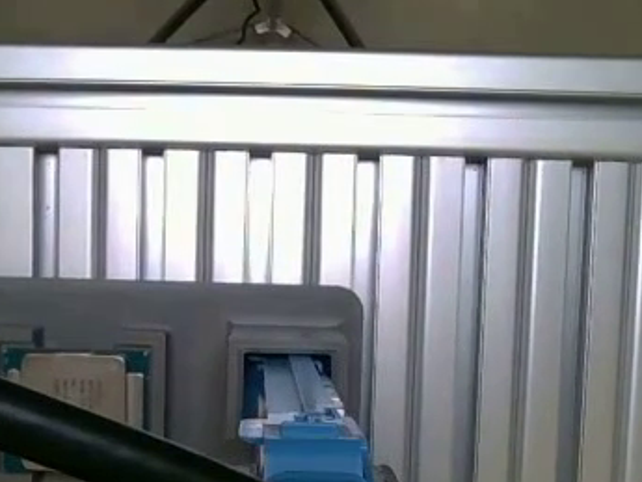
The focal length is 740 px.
(1) Check if the spot at pixel [348, 255] is closer to camera than the spot at pixel [175, 8]. Return a boolean.
Solution: true
(2) Check if the spot at pixel [246, 30] is closer to camera than the spot at pixel [616, 201]. Return a boolean.
Solution: false
(3) How far off is the spot at pixel [10, 216] from whoever took this picture? Tell me briefly.
Solution: Estimated at 26.7 centimeters.
(4) Is the spot at pixel [205, 174] nearer than 10 centimeters to the camera or not? Return a boolean.
Solution: false
